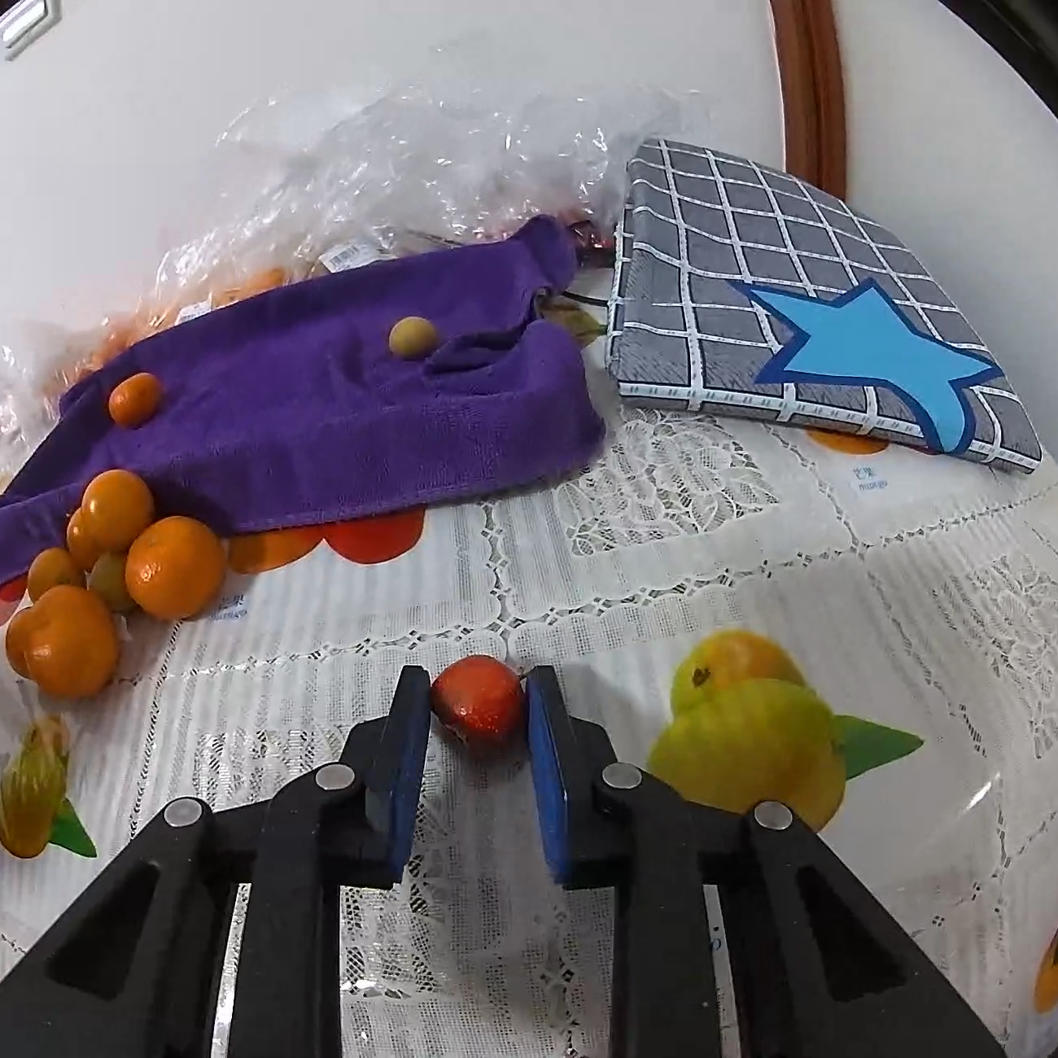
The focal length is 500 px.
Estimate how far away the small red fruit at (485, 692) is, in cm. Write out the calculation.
Physical size ~ 2.0 cm
Edge pixels: (456, 736), (504, 664)
Size in pixels = sqrt((504 - 456)**2 + (736 - 664)**2) = 87 px
Depth = focal length * physical size / size in pixels = 500 * 2.0 / 87 = 11.5 cm
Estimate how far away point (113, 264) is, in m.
0.385
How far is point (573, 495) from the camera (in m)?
0.173
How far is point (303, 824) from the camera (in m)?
0.061
